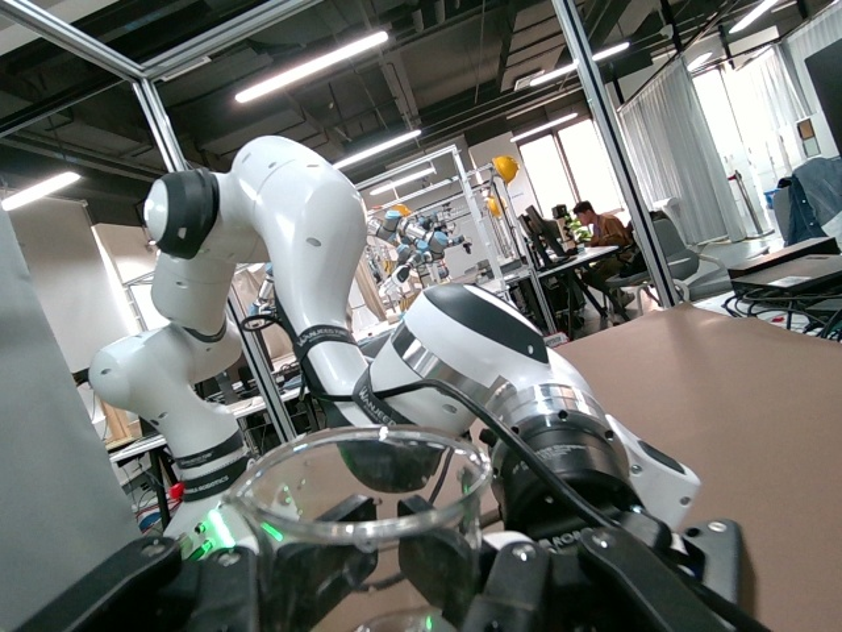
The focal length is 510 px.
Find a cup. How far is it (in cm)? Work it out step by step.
Location: (370, 572)
Edges: (251, 529), (479, 529)
Size in pixels = 479 - 251 = 228 px
Physical size ≈ 4.9 cm
Distance = focal length · physical size / size in pixels = 510 · 4.9 / 228 = 11.0 cm
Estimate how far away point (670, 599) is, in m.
0.086
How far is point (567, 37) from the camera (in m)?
1.316
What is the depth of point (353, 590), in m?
0.102
